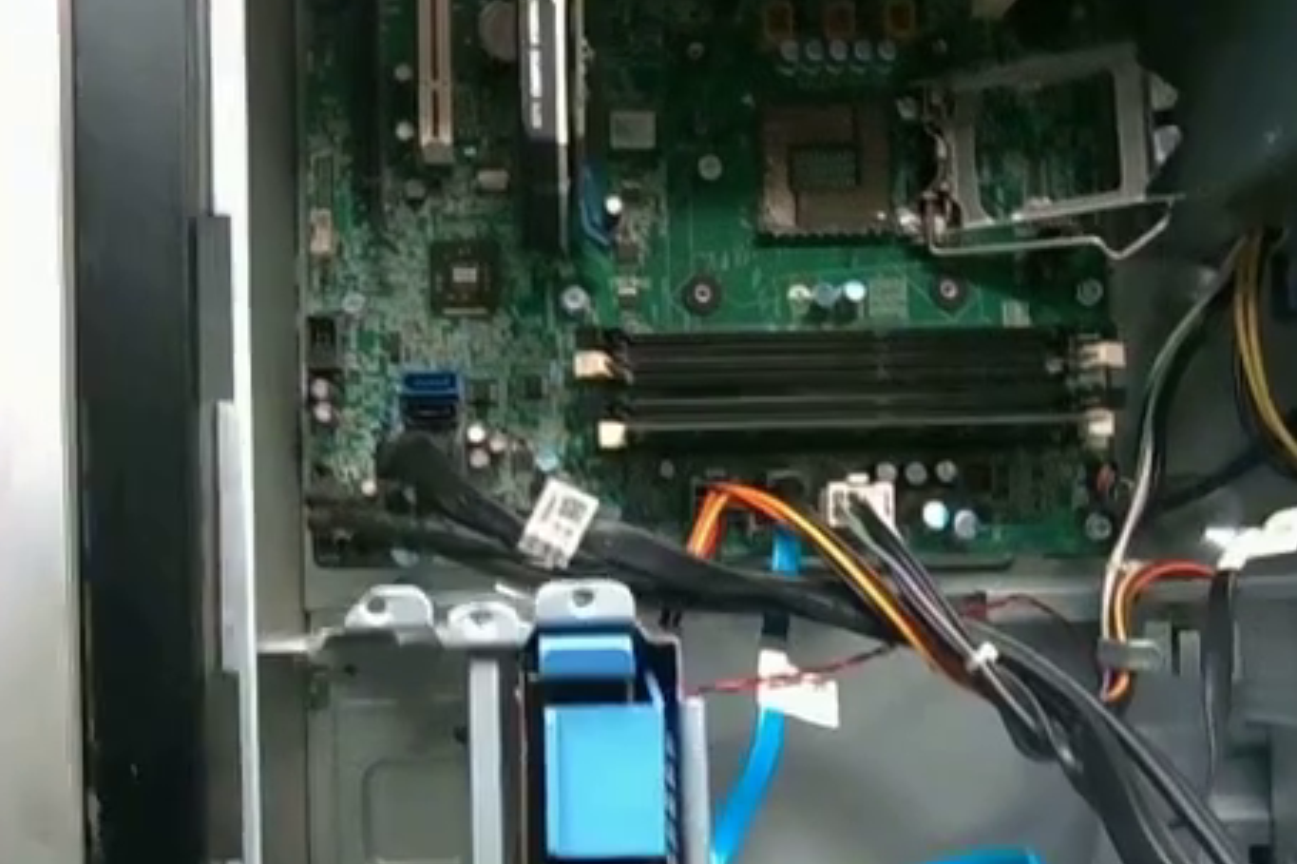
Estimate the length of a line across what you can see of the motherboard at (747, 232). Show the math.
Physical size ≈ 24.2 cm
Edge pixels: (303, 232), (1135, 232)
Size in the image = 1135 − 303 = 832 px
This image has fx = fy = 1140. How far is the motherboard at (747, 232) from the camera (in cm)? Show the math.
Distance from the camera = focal length × physical size ÷ size in the image = 1140 × 24.2 ÷ 832 = 33.2 cm
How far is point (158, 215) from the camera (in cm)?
18.2
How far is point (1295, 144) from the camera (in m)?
0.270
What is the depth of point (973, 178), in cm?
33.3
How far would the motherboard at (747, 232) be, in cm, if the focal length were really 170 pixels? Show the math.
Distance from the camera = focal length × physical size ÷ size in the image = 170 × 24.2 ÷ 832 = 4.9 cm
